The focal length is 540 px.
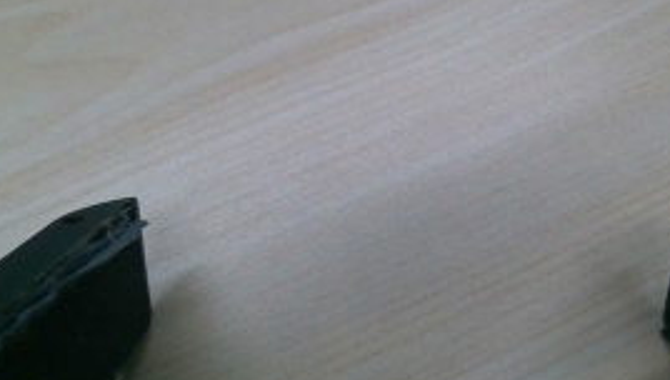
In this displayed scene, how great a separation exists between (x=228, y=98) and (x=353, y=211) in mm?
38

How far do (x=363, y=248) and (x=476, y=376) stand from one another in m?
0.030

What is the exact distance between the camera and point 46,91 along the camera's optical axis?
121mm

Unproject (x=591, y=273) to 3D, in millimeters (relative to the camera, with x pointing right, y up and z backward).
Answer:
(47, -15, -98)

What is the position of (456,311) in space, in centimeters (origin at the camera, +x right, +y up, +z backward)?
(2.2, -2.2, -9.6)

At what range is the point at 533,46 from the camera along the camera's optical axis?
122 mm

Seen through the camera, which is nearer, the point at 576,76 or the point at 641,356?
the point at 641,356

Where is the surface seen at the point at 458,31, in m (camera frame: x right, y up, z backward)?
(0.029, 0.037, -0.125)

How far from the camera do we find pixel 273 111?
0.116 m

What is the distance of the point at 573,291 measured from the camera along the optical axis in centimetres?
9.7

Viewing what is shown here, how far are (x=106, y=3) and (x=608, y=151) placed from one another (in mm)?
119

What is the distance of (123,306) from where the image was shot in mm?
80

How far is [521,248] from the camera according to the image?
10.1cm

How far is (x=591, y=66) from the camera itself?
119mm

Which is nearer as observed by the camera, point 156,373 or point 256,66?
point 156,373

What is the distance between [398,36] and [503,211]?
1.89 inches

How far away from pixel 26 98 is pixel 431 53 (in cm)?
8.9

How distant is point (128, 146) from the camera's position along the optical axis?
11.4 centimetres

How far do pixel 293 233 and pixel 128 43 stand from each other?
62 mm

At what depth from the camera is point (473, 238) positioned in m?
0.102

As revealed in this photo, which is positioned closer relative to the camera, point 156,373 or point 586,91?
point 156,373
